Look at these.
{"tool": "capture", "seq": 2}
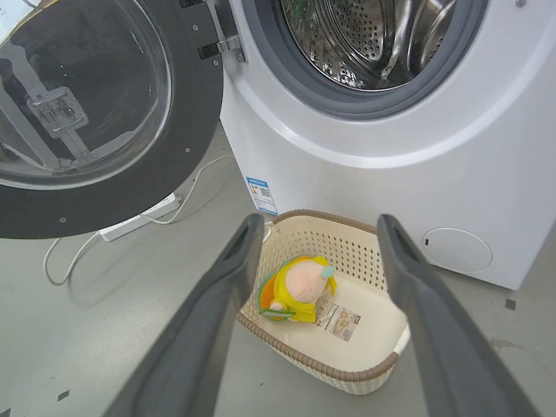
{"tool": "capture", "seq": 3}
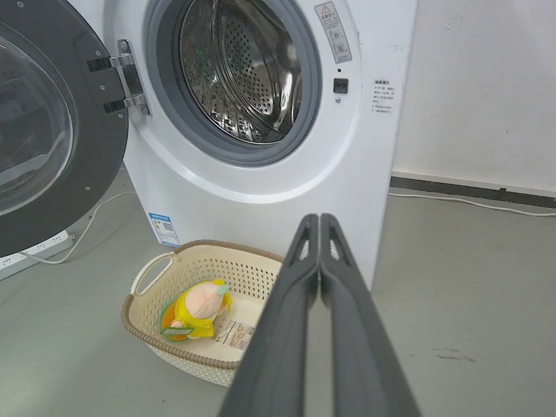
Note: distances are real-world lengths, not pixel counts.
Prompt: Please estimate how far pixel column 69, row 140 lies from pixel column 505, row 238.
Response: 42.7 inches

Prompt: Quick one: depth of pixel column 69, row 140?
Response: 20.6 inches

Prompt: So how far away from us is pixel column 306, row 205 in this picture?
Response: 22.3 inches

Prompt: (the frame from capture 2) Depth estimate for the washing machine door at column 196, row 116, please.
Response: 19.6 inches

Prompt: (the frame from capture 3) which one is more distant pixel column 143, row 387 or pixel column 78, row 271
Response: pixel column 78, row 271

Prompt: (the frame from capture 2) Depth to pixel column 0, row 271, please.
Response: 37.6 inches

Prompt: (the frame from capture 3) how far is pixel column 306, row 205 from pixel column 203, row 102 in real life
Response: 13.5 inches

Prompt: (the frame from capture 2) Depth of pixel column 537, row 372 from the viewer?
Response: 14.7 inches

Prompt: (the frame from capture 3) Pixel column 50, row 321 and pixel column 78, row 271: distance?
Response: 6.3 inches

